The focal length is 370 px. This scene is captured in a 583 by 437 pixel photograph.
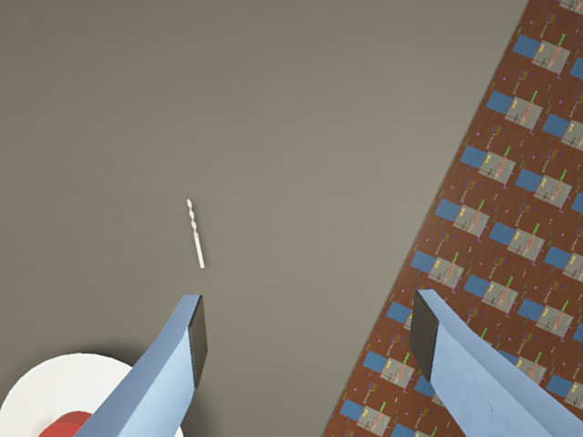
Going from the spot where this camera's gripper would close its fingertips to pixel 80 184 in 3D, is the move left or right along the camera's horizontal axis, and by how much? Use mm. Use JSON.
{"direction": "left", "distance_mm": 210}

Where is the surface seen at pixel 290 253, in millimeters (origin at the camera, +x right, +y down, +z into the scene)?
(-1, 32, 343)

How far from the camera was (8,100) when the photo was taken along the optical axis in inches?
14.16

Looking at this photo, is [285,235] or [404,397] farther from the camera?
[404,397]

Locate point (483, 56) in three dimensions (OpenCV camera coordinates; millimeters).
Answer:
(165, -140, 320)

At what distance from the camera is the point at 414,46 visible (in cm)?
32.5

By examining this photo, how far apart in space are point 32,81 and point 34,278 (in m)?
0.191

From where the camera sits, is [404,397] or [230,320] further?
[404,397]

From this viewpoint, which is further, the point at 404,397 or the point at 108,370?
the point at 404,397

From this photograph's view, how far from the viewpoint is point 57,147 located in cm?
35.8

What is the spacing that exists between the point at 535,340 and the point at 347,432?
2.301 feet

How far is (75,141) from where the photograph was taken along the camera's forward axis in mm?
356

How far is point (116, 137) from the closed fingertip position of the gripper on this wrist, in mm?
303

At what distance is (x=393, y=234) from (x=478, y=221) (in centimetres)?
102.6

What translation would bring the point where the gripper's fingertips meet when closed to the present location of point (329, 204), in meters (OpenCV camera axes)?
(0.028, -0.049, 0.207)

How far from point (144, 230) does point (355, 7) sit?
0.281m

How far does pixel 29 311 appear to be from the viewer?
14.51 inches

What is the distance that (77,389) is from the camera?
36.3 centimetres

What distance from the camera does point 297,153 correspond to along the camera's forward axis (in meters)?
0.338

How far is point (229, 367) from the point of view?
0.353 m

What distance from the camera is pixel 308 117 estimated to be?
0.335 m

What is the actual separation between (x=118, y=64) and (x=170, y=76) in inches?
2.04

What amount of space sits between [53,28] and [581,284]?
149.1 cm

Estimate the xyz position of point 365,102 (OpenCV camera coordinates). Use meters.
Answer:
(0.066, -0.103, 0.330)

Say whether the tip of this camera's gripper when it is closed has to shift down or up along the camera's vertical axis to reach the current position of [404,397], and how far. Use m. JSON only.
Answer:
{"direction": "down", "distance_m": 0.575}
